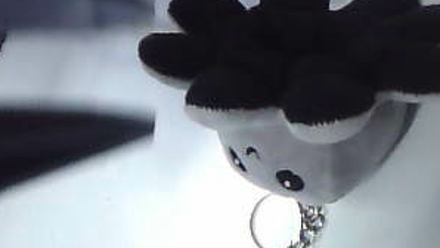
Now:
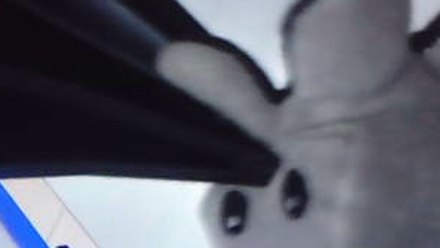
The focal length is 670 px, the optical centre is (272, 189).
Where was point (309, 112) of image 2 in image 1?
moved
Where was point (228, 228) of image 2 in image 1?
moved
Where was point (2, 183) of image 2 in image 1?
out of view
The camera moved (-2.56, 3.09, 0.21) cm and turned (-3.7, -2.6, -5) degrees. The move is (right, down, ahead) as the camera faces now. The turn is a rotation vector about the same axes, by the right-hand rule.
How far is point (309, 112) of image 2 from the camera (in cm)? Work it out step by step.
Match in image 1: it moved, so can't triangulate
Estimated depth ≈ 11.3 cm
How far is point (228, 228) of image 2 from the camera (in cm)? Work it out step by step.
Match in image 1: it moved, so can't triangulate
Estimated depth ≈ 13.6 cm
